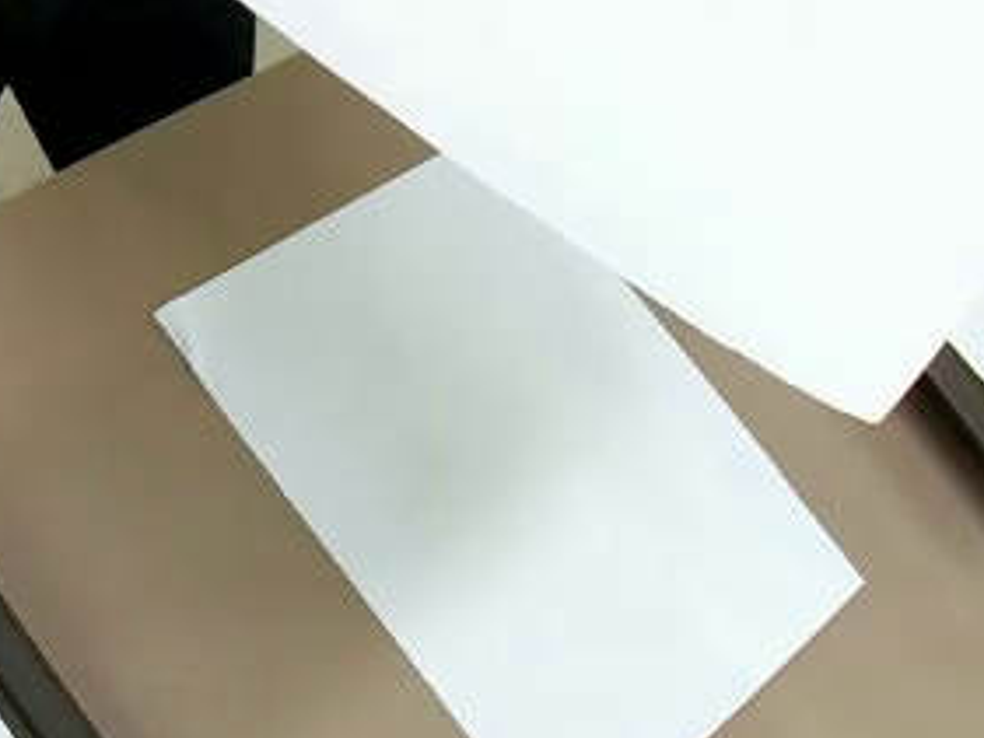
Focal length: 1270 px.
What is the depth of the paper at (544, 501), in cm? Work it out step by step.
Real size ~ 29.3 cm
Endpoints: (329, 222), (718, 726)
Size in the image = sqrt((718 - 329)**2 + (726 - 222)**2) = 637 px
Depth = focal length * real size / size in the image = 1270 * 29.3 / 637 = 58.4 cm
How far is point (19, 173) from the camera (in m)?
1.560
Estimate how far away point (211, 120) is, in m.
0.595
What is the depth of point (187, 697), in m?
0.496
